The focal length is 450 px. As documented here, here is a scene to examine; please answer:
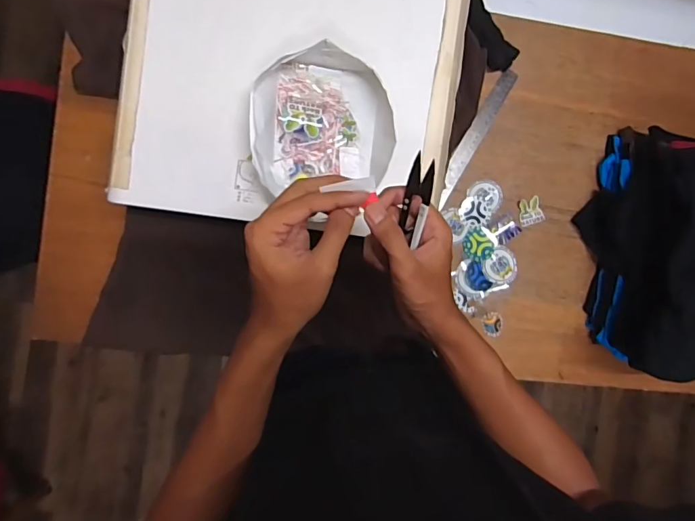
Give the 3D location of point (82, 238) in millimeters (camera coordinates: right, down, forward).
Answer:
(-404, -35, 758)

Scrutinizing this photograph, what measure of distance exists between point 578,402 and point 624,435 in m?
0.236

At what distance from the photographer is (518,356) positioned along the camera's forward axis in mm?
749

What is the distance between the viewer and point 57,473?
5.011 feet

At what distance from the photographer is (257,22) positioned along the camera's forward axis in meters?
0.572

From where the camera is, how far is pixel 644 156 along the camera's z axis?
0.656 metres

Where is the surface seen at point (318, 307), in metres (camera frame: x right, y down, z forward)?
(-0.021, 0.038, 0.379)

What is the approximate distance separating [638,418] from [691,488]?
356mm

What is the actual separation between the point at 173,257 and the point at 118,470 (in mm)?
1185

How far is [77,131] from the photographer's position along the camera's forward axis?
0.726 metres

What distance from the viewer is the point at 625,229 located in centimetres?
68.4

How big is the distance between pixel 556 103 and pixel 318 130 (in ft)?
1.467

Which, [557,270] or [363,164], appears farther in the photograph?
[557,270]

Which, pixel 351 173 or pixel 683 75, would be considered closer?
pixel 351 173

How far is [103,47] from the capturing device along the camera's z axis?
2.408ft

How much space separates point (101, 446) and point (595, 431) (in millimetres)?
1665

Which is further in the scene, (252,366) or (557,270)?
(557,270)

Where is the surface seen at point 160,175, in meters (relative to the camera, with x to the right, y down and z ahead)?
(-0.225, -0.104, 0.588)

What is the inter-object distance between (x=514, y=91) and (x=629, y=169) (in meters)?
0.228

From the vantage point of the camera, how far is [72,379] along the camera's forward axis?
59.57 inches

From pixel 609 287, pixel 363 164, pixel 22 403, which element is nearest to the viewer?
pixel 363 164

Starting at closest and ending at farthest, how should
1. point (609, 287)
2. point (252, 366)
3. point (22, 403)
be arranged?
1. point (252, 366)
2. point (609, 287)
3. point (22, 403)

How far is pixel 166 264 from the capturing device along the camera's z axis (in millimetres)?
707
